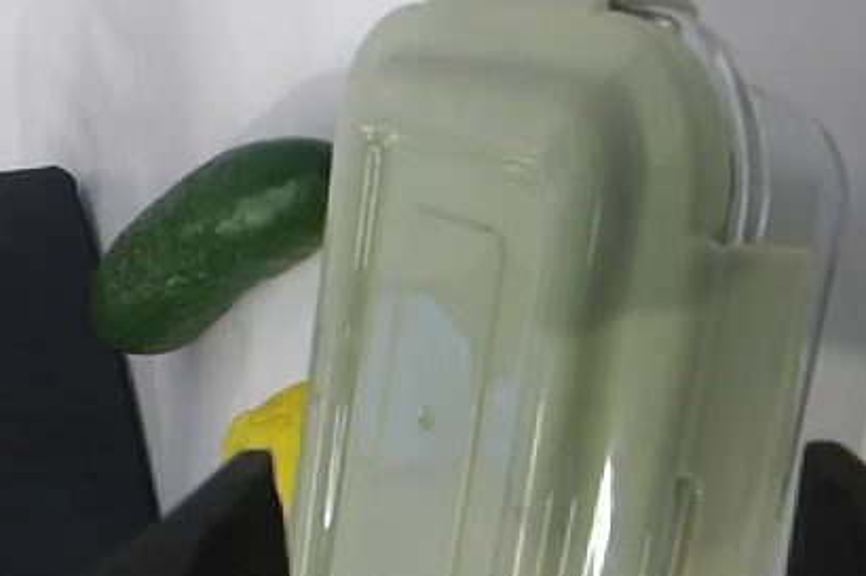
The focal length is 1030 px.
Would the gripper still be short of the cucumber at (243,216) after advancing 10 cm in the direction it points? Yep.
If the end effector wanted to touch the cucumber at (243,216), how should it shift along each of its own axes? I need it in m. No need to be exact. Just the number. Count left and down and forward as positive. +0.08, +0.03, +0.18
